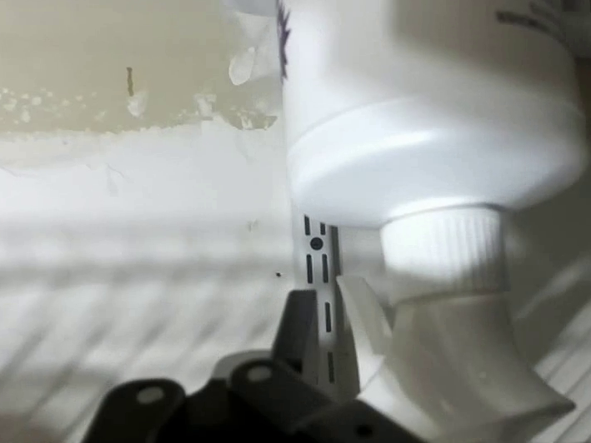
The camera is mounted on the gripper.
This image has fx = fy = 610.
<question>What's the depth to the spot at x=514, y=226? Roughly is fine. Don't use digits.</question>
<answer>Forty-four centimetres</answer>
<question>ok so the spot at x=548, y=38 and the spot at x=218, y=212, which one is further away from the camera in this shot</question>
<answer>The spot at x=218, y=212</answer>
<question>Which is further off, the spot at x=327, y=153 or the spot at x=97, y=271?</question>
<answer>The spot at x=97, y=271</answer>
<question>Determine the distance from the spot at x=514, y=226 to the spot at x=97, y=271. Roughly is fine. Don't use digits.</question>
<answer>Twenty-nine centimetres</answer>
<question>I need to know: is the spot at x=319, y=410 over 20 centimetres from the camera?</question>
<answer>No</answer>
<question>What's the distance from my viewpoint to the spot at x=42, y=362? Roughly is fine. Don't use digits.</question>
<answer>Thirty-seven centimetres</answer>
